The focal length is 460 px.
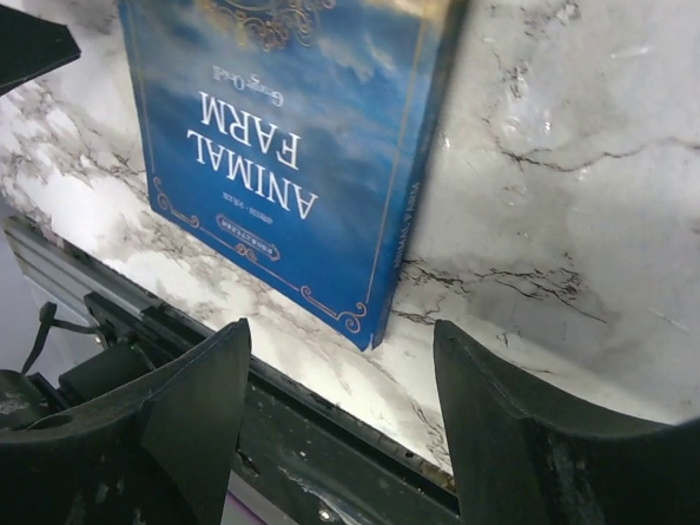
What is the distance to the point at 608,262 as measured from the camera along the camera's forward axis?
0.122 metres

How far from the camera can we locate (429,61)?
12.1 cm

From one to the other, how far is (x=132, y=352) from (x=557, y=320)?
1.071 feet

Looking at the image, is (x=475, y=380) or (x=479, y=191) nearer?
(x=475, y=380)

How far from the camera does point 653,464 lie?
41mm

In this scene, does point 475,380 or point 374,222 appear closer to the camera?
point 475,380

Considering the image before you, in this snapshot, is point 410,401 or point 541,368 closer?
point 541,368

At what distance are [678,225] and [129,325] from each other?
376 millimetres

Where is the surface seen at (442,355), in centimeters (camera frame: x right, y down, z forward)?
(2.6, 2.7, 13.1)

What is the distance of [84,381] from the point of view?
33.2 cm

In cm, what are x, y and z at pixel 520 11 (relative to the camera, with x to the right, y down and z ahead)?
(4.1, -6.1, 11.1)

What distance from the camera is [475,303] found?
0.513ft

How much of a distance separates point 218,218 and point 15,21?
0.113 m

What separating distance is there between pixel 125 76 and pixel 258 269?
0.122m

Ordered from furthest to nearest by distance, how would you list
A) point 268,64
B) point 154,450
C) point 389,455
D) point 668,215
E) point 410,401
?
point 389,455
point 410,401
point 268,64
point 668,215
point 154,450

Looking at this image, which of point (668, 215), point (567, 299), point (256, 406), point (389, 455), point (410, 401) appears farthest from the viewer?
point (256, 406)

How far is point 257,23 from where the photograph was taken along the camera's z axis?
15.1 cm

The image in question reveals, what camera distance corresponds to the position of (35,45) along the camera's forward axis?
19.6 cm

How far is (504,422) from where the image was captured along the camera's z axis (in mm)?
75

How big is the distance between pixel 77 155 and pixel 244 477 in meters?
0.271

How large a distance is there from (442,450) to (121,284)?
0.320m

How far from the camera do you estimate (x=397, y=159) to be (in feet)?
0.460

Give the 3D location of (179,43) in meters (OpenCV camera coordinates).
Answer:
(-0.066, -0.084, 0.179)
